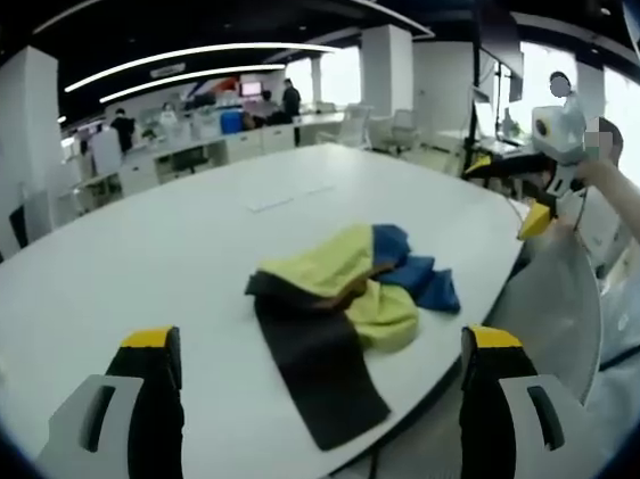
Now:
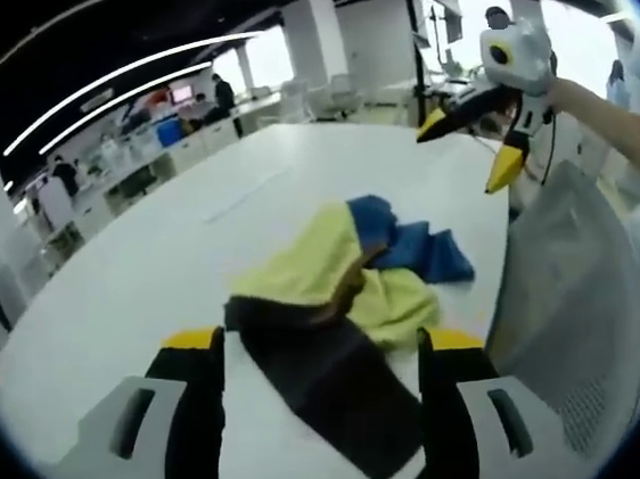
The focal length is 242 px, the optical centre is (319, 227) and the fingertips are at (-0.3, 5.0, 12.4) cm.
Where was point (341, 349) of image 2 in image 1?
[331, 333]
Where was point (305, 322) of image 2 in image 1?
[309, 305]
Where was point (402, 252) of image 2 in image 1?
[404, 275]
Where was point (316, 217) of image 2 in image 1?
[343, 231]
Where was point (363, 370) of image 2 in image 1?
[343, 353]
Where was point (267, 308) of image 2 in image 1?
[283, 287]
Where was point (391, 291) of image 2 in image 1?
[384, 300]
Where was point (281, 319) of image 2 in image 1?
[292, 298]
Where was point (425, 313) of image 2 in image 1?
[405, 324]
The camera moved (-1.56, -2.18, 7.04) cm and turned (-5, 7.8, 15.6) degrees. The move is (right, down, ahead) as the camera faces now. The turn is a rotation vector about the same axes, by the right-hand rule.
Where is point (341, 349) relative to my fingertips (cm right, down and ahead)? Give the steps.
Match in image 1: (331, 333)
Lens distortion: too large to triangulate
Estimated depth: about 22.0 cm
Right of the camera: about 2.2 cm
Down from the camera: about 12.3 cm
Offset = (right, down, depth) - fingertips = (2.2, 12.3, 22.0) - (-0.3, 5.0, 12.4) = (2.5, 7.3, 9.6) cm
If I closed now, would that point be between the fingertips? no
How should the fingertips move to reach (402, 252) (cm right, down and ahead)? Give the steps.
Match in image 1: (404, 275)
Lens distortion: too large to triangulate
Estimated depth: about 30.2 cm
Right of the camera: about 10.9 cm
Down from the camera: about 3.2 cm
Offset = (right, down, depth) - fingertips = (10.9, 3.2, 30.2) - (-0.3, 5.0, 12.4) = (11.2, -1.8, 17.8) cm
If I closed now, would that point be between the fingertips? no
